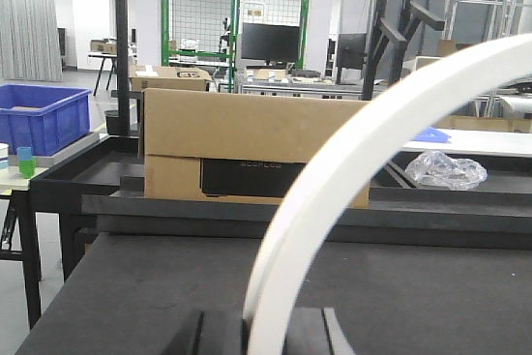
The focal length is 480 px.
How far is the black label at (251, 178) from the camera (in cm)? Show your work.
Real size ≈ 7.3 cm
Edge pixels: (251, 195), (252, 160)
Size in the image = √((252 - 251)² + (195 - 160)²) = 35 px
Distance from the camera = focal length × real size / size in the image = 480 × 7.3 / 35 = 100.1 cm
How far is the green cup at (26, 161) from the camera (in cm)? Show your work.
Real size ≈ 8.8 cm
Edge pixels: (26, 147), (26, 178)
Size in the image = 178 - 147 = 31 px
Distance from the camera = focal length × real size / size in the image = 480 × 8.8 / 31 = 136.3 cm
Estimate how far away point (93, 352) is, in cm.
63.6
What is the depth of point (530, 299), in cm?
83.9
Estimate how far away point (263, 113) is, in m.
0.946
